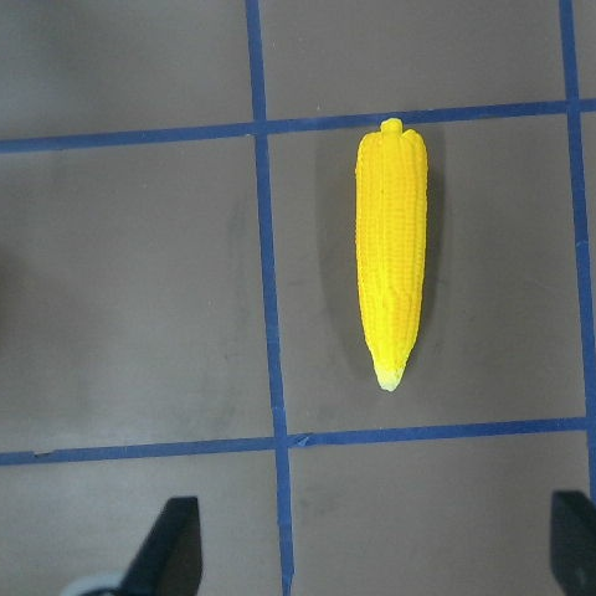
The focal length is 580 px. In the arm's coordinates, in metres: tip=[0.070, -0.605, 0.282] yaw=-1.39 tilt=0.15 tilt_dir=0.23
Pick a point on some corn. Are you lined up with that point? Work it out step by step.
Corn: at (391, 154)
Going straight down, the gripper lands at: (351, 392)
Offset right in the picture ~ 0.029 m
Offset up in the picture ~ 0.163 m
Picture right, in the arm's axes = (cos(yaw), sin(yaw)) = (cos(-1.39), sin(-1.39)) = (0.180, -0.984)
Picture up, in the arm's axes = (-sin(yaw), cos(yaw)) = (0.984, 0.180)
Move = offset right * picture right + offset up * picture up = 0.029 * (0.180, -0.984) + 0.163 * (0.984, 0.180) = (0.166, 0.001) m
Target = tip + move = (0.070, -0.605) + (0.166, 0.001) = (0.236, -0.604) m
Distance to move = sqrt(0.166**2 + 0.001**2) = 0.166 m
Lined up (within 0.02 m)? 0.166 >= 0.02, so no
